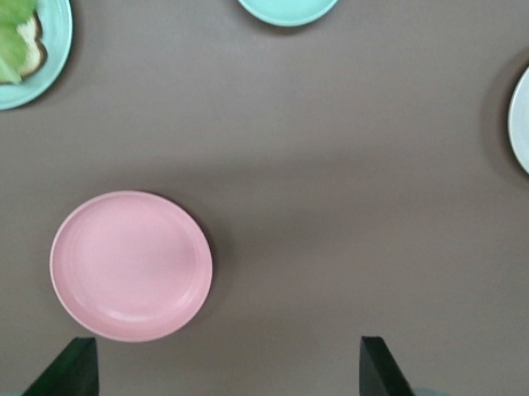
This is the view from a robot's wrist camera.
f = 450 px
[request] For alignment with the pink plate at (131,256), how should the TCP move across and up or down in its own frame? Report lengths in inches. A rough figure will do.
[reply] The in-plane displacement from the gripper axis to the pink plate at (131,256) amounts to 6 inches to the left and 3 inches down.
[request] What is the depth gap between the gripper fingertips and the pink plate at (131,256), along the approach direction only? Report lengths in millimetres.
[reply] Approximately 400 millimetres.
